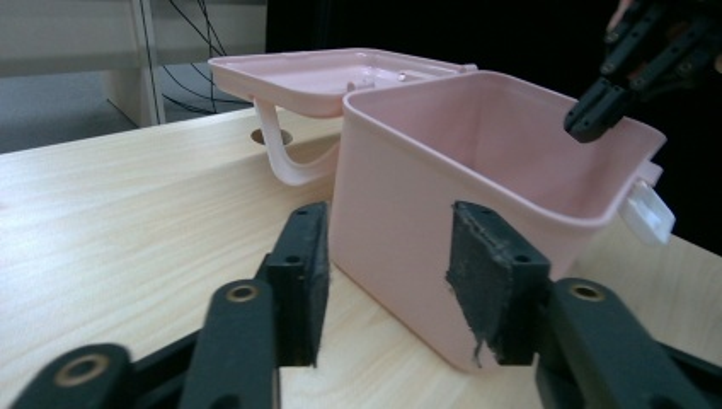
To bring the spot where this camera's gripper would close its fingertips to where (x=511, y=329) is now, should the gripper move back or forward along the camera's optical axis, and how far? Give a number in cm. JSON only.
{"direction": "back", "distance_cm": 3.8}

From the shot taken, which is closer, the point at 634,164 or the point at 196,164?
the point at 634,164

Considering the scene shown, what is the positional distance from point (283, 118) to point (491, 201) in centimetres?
37.9

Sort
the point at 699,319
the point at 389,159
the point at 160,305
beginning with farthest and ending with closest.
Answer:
the point at 699,319 > the point at 160,305 > the point at 389,159

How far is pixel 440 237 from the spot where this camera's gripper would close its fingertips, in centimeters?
9.5

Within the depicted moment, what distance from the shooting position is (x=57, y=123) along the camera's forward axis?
5.048ft

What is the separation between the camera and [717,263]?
393 millimetres

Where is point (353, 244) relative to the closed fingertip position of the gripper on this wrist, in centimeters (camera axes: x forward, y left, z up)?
(14.7, 1.5, -2.1)

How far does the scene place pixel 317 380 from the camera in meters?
0.211

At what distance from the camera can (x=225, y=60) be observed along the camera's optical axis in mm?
329

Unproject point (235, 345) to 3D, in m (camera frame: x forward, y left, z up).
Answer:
(0.057, 0.019, -0.022)

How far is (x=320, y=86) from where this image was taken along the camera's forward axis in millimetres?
388

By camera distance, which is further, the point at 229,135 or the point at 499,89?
the point at 229,135

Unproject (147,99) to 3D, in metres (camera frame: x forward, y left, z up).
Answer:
(1.479, 0.861, 0.423)

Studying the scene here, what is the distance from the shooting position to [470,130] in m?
0.382

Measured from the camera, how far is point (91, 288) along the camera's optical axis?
9.13 inches

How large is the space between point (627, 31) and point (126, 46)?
1.544m

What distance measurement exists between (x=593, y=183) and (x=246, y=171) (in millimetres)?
326

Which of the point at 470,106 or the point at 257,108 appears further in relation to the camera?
the point at 470,106

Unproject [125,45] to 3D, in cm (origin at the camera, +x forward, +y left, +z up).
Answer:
(131.1, 84.4, 57.1)

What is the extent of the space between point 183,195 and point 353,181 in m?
0.176

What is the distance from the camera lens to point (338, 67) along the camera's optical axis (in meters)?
0.425

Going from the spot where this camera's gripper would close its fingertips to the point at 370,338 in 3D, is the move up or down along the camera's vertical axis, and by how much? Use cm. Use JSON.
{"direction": "down", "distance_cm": 7.9}

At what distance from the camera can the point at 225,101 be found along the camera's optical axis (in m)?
1.924

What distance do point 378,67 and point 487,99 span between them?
145mm

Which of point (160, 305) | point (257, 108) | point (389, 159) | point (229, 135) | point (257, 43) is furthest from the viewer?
point (257, 43)

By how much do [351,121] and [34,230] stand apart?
0.241 metres
